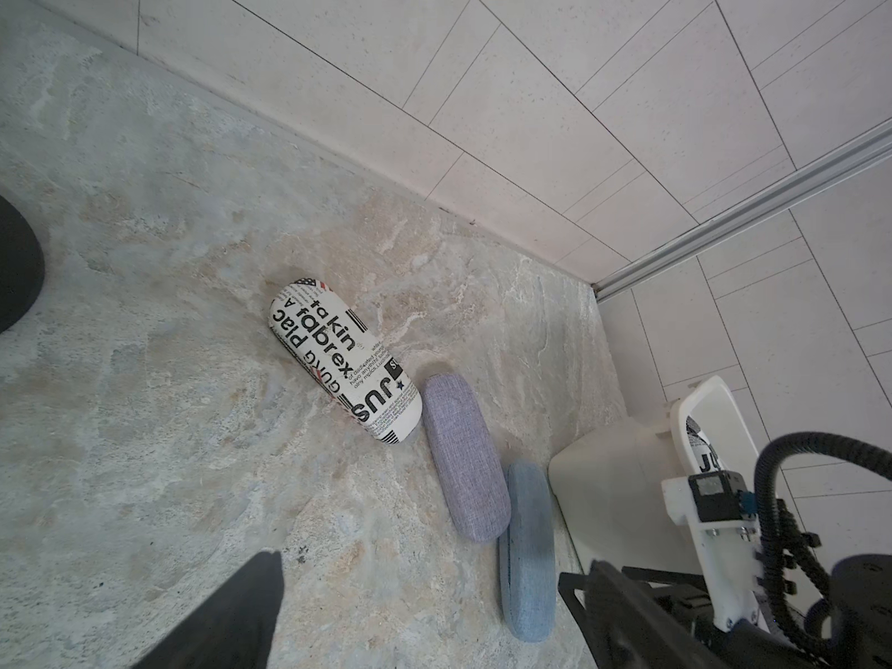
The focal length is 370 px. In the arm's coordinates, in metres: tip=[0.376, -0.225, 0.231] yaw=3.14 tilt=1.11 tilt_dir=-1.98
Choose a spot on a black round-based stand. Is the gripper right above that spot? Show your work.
Black round-based stand: pixel (5, 272)
Spot straight below the gripper: (234, 568)
Gap right in the image ≈ -0.158 m
Gap up in the image ≈ 0.140 m
Image right, in the arm's axes = (cos(yaw), sin(yaw)) = (cos(3.14), sin(3.14)) = (-1.000, 0.002)
Image up, in the arm's axes = (-sin(yaw), cos(yaw)) = (-0.002, -1.000)
Move = gap right × image right + gap up × image up = -0.158 × (-1.000, 0.002) + 0.140 × (-0.002, -1.000) = (0.158, -0.140) m
Goal = tip + move = (0.376, -0.225) + (0.158, -0.140) = (0.534, -0.365) m
Distance to move = √(0.158² + (-0.140)²) = 0.211 m
Lined up (within 0.02 m)? 0.211 ≥ 0.02, so no
